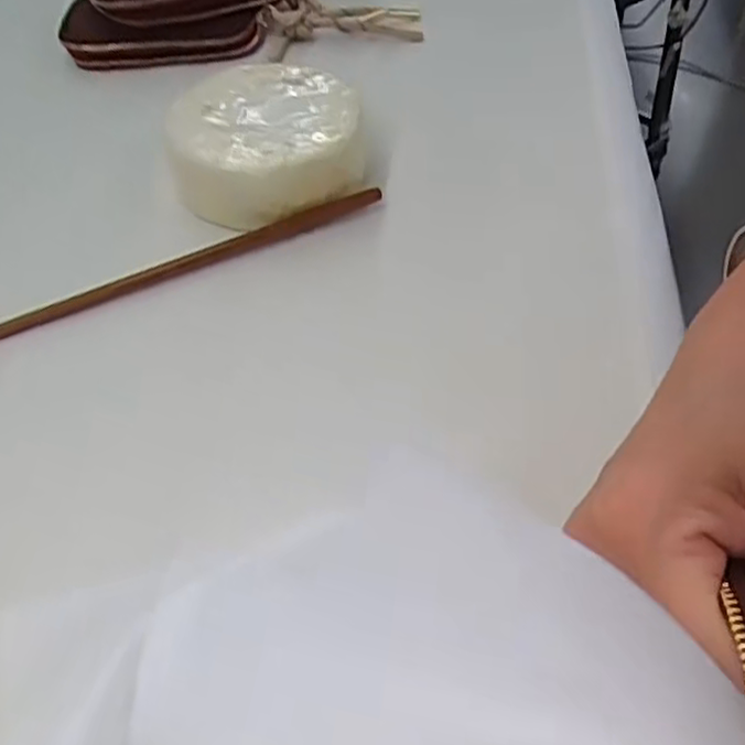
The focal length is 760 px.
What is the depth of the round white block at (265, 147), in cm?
37.7
